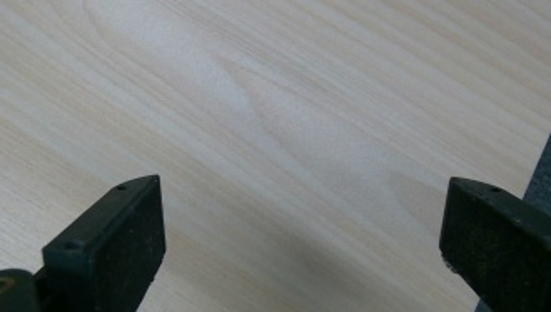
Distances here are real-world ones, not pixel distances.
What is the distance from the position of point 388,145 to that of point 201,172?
8.1 cm

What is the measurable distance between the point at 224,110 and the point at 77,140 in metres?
0.061

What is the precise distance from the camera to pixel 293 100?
0.525ft

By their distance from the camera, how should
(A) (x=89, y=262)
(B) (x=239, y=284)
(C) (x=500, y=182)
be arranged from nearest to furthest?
1. (A) (x=89, y=262)
2. (B) (x=239, y=284)
3. (C) (x=500, y=182)

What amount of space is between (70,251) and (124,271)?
0.049 feet

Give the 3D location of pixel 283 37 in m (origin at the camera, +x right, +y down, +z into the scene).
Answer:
(0.003, -0.054, 0.167)

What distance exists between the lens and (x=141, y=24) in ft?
0.528

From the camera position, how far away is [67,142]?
145 millimetres

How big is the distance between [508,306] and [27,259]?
0.154m

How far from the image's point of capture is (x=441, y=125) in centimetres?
16.4

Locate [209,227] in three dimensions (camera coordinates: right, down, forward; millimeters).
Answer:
(-26, 29, 143)

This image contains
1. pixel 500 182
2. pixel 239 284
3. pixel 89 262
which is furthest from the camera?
pixel 500 182

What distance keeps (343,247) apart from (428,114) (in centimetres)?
7.2

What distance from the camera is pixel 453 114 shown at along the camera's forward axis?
166mm

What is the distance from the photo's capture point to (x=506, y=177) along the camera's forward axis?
0.161m

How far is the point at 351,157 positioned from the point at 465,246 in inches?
2.88

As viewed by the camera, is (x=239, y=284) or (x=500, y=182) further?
(x=500, y=182)

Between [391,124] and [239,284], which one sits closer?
[239,284]

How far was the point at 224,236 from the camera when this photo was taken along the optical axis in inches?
5.62

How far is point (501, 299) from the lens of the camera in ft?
0.246

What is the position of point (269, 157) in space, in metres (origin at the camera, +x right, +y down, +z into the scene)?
(-0.002, 0.001, 0.153)

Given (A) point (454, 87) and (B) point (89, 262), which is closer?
(B) point (89, 262)

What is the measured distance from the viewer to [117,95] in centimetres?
15.2
